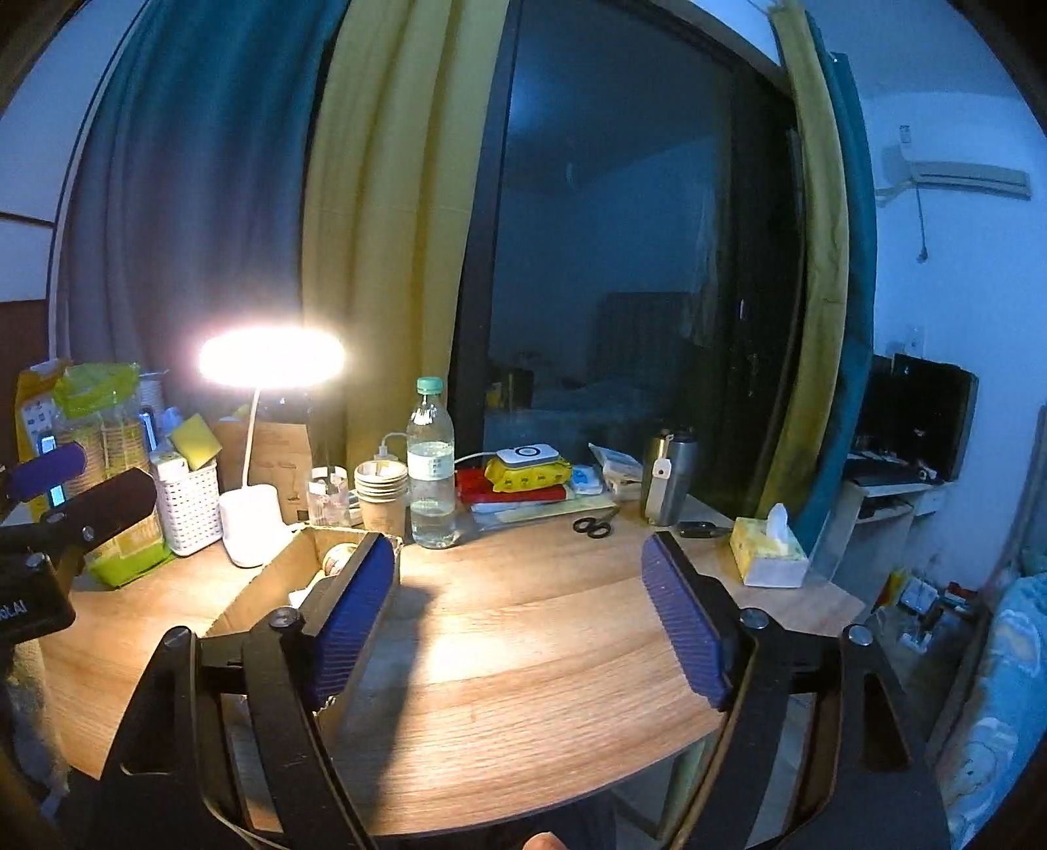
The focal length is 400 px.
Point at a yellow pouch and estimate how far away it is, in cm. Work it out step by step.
Location: (550, 473)
Edges: (485, 474), (570, 475)
Size in pixels = √((570 − 485)² + (475 − 474)²) = 85 px
Physical size ≈ 14.5 cm
Distance from the camera = focal length × physical size ÷ size in pixels = 400 × 14.5 ÷ 85 = 68.2 cm
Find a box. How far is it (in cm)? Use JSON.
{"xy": [300, 559], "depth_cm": 40.7}
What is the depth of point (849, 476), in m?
0.883
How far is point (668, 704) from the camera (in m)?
0.285
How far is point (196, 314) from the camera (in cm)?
49.6
